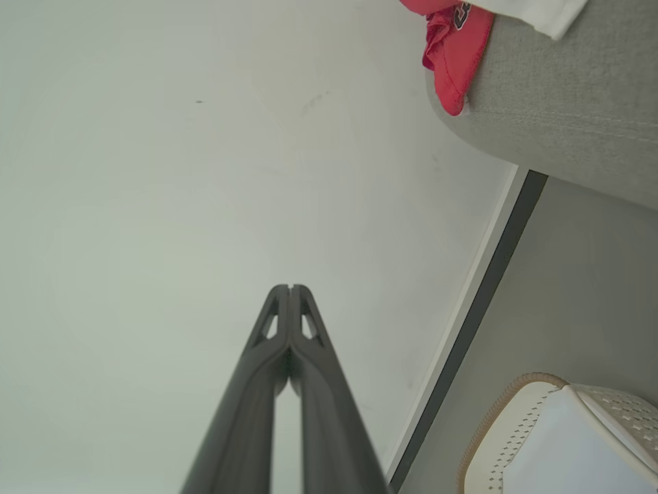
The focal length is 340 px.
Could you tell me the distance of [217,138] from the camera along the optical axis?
0.508 m

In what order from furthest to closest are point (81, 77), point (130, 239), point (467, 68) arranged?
point (130, 239) > point (81, 77) > point (467, 68)

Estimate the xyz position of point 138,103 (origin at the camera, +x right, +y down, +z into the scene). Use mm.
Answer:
(-278, -210, 470)

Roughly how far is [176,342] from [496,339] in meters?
0.648

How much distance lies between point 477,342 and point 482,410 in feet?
0.459

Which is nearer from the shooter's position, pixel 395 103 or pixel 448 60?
pixel 448 60

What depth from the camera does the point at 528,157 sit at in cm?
29.6

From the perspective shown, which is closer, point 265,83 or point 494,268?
point 265,83

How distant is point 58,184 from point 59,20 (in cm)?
22.8

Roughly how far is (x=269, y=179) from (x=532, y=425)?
0.524 metres

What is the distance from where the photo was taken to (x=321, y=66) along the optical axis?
0.498 m

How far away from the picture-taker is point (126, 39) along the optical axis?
43.9 centimetres

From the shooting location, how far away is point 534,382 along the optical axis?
41.5 cm

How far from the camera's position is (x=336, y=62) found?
50.0 centimetres

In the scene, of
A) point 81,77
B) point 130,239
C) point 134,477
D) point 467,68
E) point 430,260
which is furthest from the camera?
point 134,477

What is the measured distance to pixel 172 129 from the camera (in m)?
0.491

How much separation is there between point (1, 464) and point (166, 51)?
40.22 inches

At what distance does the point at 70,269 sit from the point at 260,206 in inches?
14.10

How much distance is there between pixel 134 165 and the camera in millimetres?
499

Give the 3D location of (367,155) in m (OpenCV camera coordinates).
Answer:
(0.058, -0.147, 0.556)

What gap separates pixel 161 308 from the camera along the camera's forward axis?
1.955 feet

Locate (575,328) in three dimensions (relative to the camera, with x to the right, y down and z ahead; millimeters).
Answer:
(386, 129, 540)
